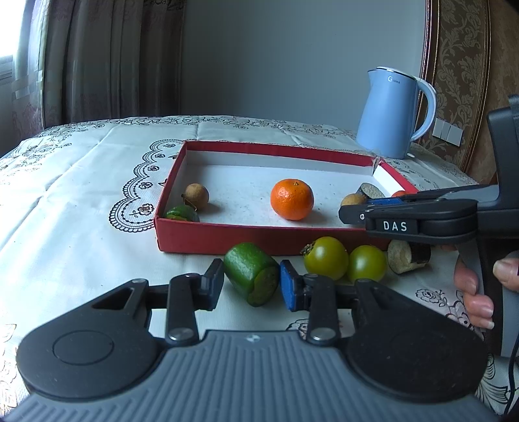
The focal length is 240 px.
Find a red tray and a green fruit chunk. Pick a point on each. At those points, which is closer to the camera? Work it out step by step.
Red tray: pixel (238, 173), depth: about 32.3 cm
Green fruit chunk: pixel (253, 271), depth: about 13.9 cm
Comparison: 13.9 < 32.3
Answer: green fruit chunk
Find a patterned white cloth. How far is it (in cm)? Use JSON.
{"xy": [80, 189], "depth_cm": 24.9}
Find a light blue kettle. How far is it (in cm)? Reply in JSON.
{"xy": [388, 120], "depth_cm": 51.0}
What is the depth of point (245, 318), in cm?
14.3
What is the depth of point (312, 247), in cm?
17.6
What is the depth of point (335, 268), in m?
0.167
